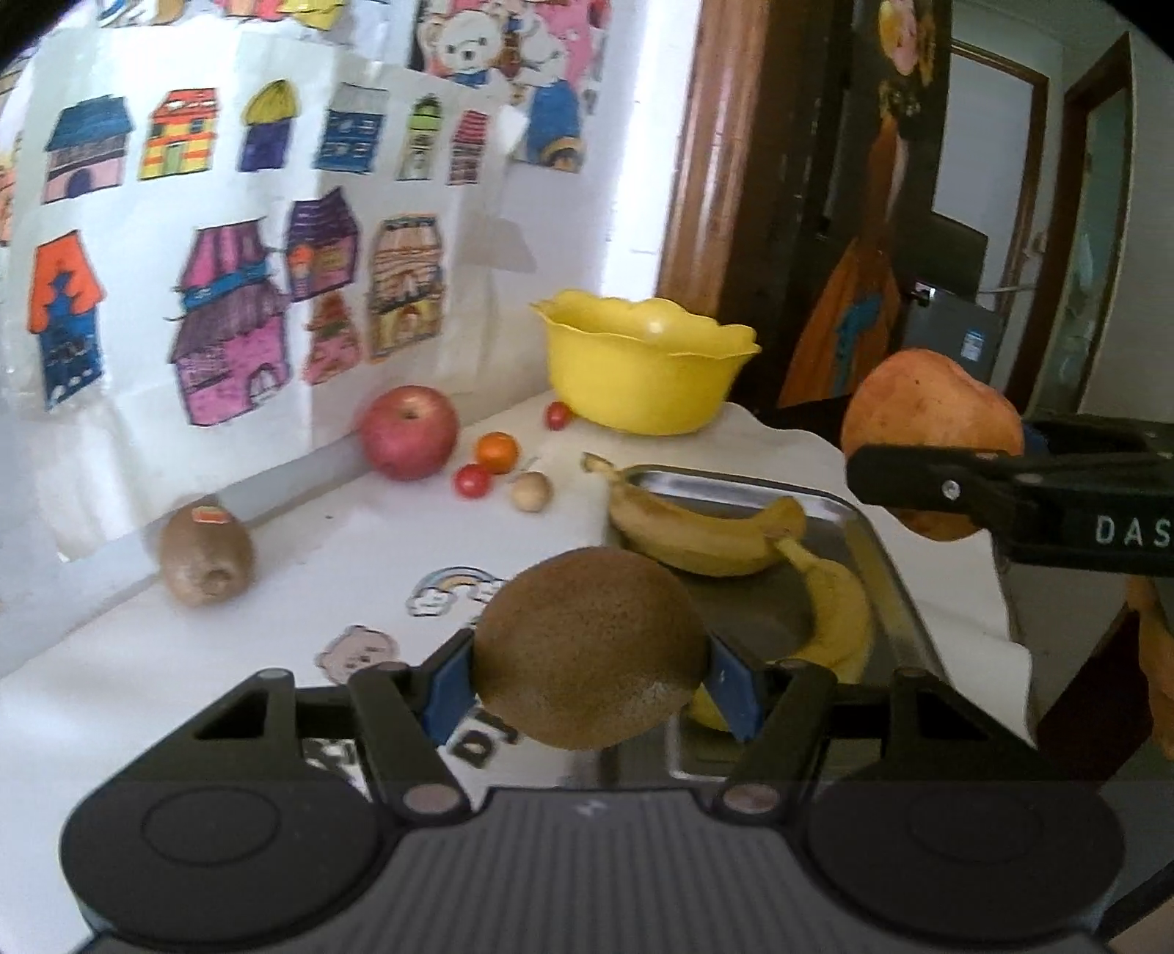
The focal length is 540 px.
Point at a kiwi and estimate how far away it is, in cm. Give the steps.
Pixel: (591, 646)
Endpoints: (482, 702), (690, 598)
Size in the image = sqrt((690 - 482)^2 + (702 - 598)^2) = 233 px
Physical size ≈ 5.9 cm
Distance from the camera = focal length * physical size / size in the image = 540 * 5.9 / 233 = 13.7 cm
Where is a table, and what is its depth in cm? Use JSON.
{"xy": [308, 580], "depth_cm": 26.6}
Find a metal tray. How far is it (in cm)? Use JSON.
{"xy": [741, 488], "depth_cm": 40.3}
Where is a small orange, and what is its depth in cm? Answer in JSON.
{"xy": [498, 451], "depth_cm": 38.8}
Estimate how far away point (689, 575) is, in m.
0.322
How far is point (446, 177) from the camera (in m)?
0.329
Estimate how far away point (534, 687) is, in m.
0.124
